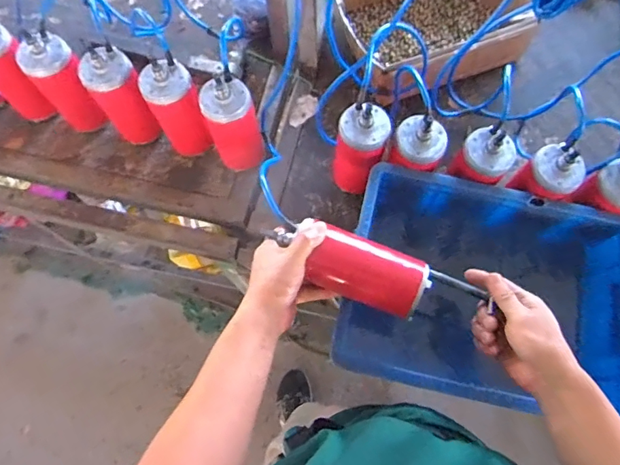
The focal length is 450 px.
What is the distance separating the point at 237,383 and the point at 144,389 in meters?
1.110

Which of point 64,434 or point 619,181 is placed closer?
point 619,181

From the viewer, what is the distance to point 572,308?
27.32 inches

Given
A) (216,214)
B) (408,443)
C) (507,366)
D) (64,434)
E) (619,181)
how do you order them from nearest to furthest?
(408,443), (507,366), (619,181), (216,214), (64,434)

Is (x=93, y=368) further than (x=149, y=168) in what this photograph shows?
Yes

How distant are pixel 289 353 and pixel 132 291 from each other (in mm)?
569

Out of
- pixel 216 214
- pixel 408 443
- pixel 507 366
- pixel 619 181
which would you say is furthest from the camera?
pixel 216 214

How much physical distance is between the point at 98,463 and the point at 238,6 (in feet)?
4.268

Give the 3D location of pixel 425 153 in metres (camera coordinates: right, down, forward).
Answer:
(0.165, -0.113, 0.634)

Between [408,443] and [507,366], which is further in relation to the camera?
[507,366]

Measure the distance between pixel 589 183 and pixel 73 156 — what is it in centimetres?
86.8

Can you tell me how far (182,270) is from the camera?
1.412 metres

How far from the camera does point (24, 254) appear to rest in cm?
160.8

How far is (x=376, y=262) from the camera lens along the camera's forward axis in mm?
552

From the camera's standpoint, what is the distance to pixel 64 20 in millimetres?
917

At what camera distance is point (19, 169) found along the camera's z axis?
819 millimetres

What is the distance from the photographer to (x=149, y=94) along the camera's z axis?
2.212 ft

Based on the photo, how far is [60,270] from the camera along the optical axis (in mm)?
1540

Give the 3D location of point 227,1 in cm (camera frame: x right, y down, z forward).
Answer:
(-16.8, -47.5, 93.4)

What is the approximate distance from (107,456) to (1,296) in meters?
0.689

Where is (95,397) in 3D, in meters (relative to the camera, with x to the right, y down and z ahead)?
(-0.676, 0.521, 1.458)

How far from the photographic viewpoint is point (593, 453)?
17.21 inches

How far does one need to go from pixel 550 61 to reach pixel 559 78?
4.2cm
